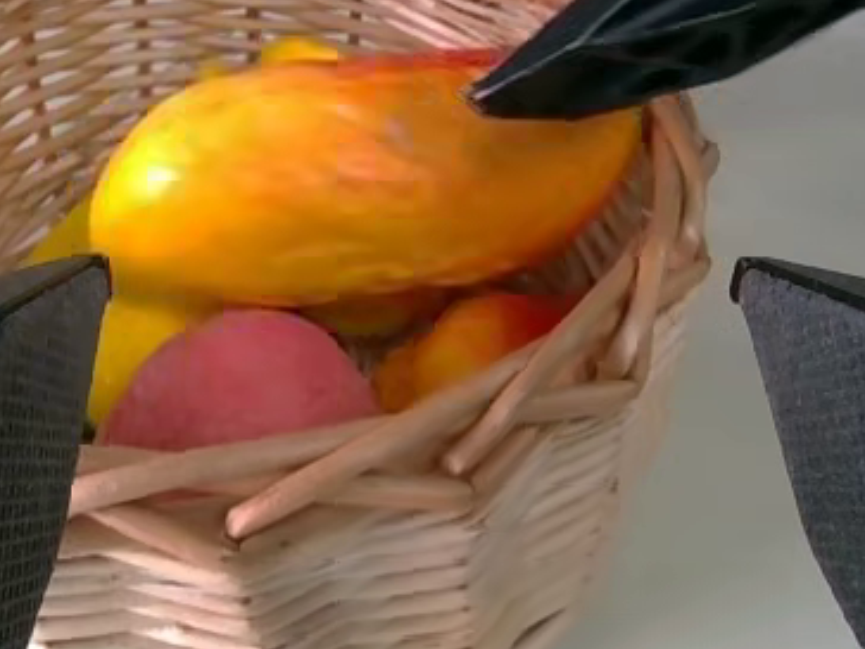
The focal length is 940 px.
How long does the mango at (362, 169) measure from end to end?
11.3 cm
Could you tell me the width of the mango at (362, 169)?
4.9 cm
How do the wicker basket at (362, 600) and the mango at (362, 169) compare, which is closer to the camera?
the wicker basket
At what distance from the camera does the peach at (236, 376) appear?
18.2 cm
